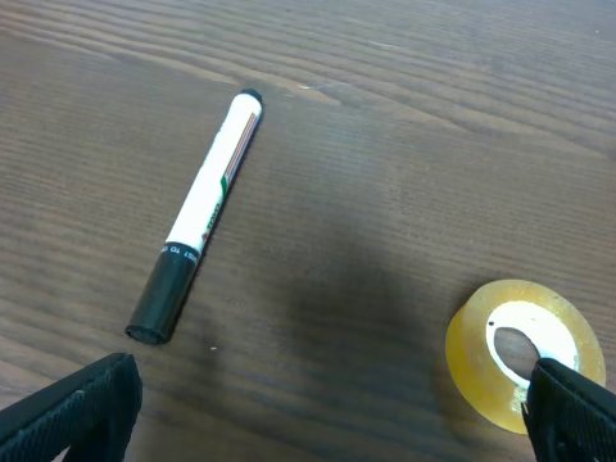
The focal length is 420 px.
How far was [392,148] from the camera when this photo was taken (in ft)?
0.751

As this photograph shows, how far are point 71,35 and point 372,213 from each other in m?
0.222

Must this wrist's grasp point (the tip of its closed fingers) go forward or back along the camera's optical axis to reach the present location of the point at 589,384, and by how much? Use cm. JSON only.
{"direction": "back", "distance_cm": 1.9}

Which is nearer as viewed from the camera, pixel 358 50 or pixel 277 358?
pixel 277 358

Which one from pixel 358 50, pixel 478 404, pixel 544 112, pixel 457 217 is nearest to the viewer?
pixel 478 404

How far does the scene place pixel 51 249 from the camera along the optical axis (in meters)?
0.184

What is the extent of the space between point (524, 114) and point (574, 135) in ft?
0.104

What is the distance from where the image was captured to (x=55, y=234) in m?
0.188

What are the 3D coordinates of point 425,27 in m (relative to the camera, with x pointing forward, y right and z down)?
(0.298, 0.085, -0.148)

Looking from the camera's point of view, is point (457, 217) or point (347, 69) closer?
point (457, 217)

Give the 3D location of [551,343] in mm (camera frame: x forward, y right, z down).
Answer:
(160, 97, 45)

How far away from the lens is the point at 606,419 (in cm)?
6.5

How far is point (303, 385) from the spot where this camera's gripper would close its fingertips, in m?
0.068

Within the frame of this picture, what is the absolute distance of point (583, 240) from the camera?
202 mm

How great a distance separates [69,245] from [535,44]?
1.067 feet

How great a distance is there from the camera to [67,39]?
0.265m

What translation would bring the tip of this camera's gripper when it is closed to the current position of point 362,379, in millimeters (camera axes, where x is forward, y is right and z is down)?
(65, 17, 24)

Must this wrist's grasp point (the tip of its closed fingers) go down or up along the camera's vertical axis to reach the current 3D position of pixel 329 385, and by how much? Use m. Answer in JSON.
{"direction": "down", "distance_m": 0.025}

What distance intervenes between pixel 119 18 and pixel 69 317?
0.685 feet

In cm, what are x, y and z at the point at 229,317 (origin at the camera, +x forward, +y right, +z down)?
(17.2, -3.2, 3.5)

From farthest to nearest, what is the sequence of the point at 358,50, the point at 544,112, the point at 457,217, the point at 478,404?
the point at 358,50 > the point at 544,112 > the point at 457,217 > the point at 478,404

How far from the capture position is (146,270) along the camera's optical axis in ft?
0.595

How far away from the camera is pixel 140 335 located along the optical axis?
160 millimetres

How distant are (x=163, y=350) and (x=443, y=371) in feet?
0.361

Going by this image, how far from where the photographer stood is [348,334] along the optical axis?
0.170 m

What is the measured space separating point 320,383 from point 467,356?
0.185 feet
